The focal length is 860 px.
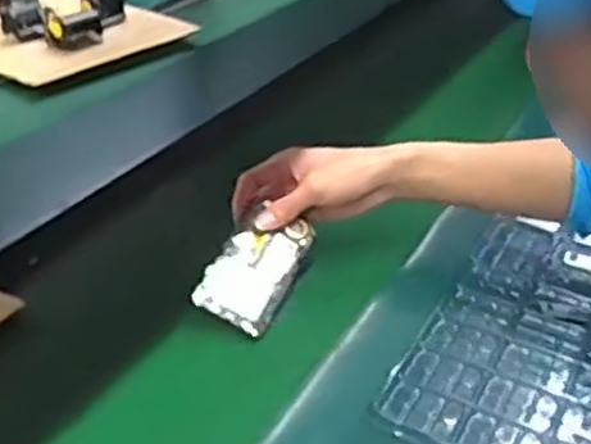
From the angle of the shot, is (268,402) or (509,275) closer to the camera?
(268,402)

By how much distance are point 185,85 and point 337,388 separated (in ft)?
2.480

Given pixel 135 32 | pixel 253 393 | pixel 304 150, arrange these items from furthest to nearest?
pixel 135 32, pixel 304 150, pixel 253 393

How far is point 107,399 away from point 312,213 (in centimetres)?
26.2

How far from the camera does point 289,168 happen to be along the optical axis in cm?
78.9

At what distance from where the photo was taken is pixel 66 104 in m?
1.154

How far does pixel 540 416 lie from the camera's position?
0.655 m

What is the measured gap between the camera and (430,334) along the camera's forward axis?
2.391 ft

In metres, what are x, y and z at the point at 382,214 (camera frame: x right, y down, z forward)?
(0.094, -0.007, 0.915)

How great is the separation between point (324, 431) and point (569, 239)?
374mm

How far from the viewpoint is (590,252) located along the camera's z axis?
0.838m

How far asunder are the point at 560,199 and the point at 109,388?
42.3cm

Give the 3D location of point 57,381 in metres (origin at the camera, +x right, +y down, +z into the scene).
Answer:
(-0.183, 0.123, 0.677)

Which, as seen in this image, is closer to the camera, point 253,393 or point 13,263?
point 253,393

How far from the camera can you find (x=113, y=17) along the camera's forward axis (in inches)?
53.88

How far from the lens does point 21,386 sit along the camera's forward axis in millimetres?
674

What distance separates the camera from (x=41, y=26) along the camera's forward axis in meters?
1.273

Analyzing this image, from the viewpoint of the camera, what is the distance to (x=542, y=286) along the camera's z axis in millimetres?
802

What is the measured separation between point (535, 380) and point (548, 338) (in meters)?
0.056

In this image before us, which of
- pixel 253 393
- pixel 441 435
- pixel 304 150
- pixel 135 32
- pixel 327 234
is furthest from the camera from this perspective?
pixel 135 32

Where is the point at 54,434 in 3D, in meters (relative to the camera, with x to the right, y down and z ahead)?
(-0.179, 0.159, 0.655)

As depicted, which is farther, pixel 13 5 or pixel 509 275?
pixel 13 5

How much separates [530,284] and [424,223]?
137 millimetres
